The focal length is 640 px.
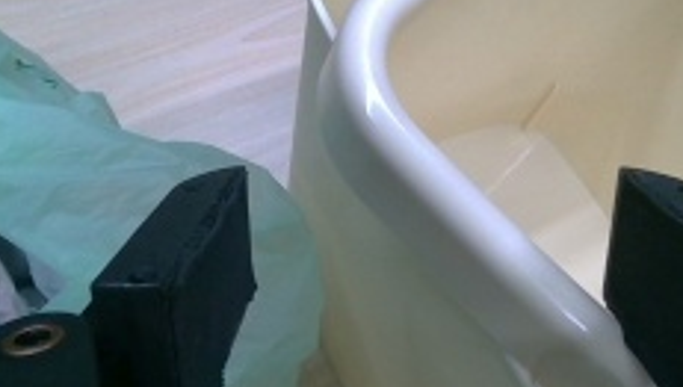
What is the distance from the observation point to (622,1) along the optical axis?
0.729ft

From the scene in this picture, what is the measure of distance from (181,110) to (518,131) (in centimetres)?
15.1

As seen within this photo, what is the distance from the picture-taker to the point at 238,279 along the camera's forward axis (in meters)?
0.10

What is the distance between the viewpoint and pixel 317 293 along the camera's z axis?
16.7 centimetres

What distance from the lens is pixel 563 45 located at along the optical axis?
0.24 m

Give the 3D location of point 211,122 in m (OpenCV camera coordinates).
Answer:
(-0.056, -0.031, 0.282)

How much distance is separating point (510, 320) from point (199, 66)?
0.774ft

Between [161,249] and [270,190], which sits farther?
[270,190]

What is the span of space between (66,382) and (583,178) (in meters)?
0.26

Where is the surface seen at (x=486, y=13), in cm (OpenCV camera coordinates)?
(4.9, -6.1, 21.1)

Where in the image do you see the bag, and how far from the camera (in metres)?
(45, 146), 0.147 metres

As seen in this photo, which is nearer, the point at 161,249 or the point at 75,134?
the point at 161,249

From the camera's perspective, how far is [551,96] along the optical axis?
27.3 cm

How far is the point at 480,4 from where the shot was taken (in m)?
0.20

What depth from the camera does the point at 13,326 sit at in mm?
74

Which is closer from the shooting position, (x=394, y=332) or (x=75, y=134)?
(x=75, y=134)

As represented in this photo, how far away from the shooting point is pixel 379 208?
9.6 cm

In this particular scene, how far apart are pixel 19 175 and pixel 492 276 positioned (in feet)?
0.36
